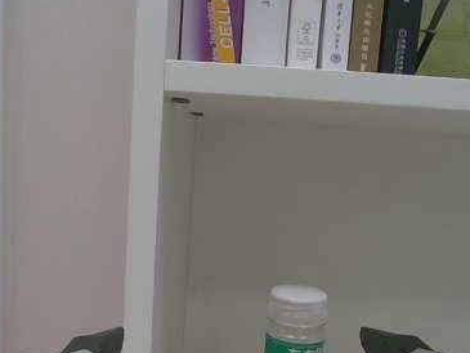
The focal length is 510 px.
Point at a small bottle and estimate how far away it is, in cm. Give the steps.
Location: (296, 317)
Edge pixels: (267, 331), (325, 336)
Apparent span = sqrt((325 - 267)^2 + (336 - 331)^2) = 58 px
True span: about 3.9 cm
Depth = focal length * true span / apparent span = 510 * 3.9 / 58 = 34.3 cm
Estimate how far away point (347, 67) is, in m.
0.340
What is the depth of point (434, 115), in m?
0.327
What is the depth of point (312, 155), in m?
0.533
